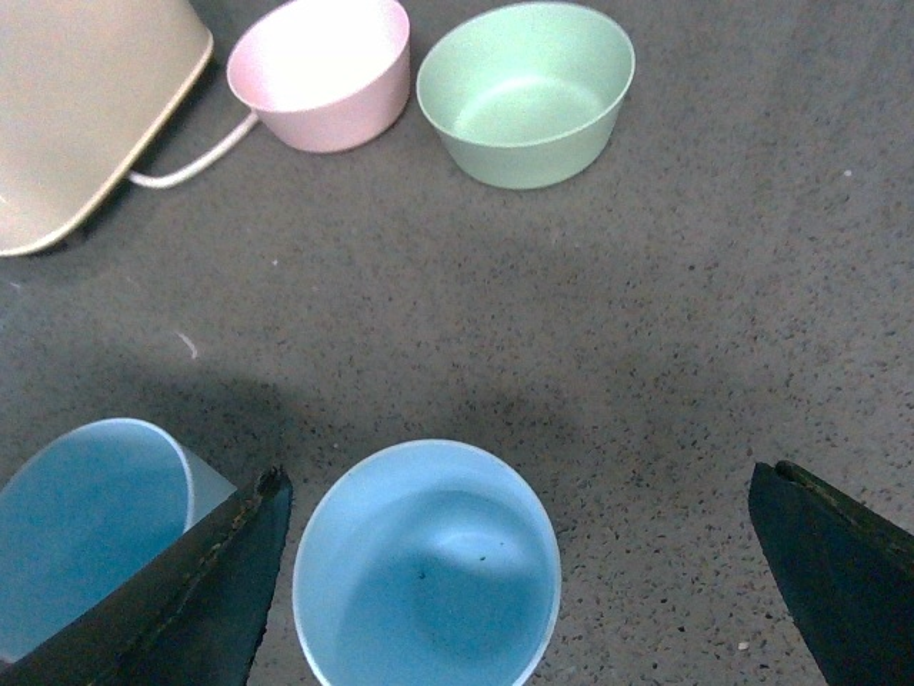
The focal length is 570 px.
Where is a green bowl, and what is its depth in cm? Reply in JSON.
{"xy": [521, 89], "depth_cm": 35.6}
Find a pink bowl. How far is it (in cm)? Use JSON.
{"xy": [319, 67], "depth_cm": 39.2}
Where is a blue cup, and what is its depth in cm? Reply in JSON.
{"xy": [426, 582], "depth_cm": 22.9}
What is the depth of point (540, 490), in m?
0.243
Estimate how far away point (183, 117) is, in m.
0.405
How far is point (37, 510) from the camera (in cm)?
19.8
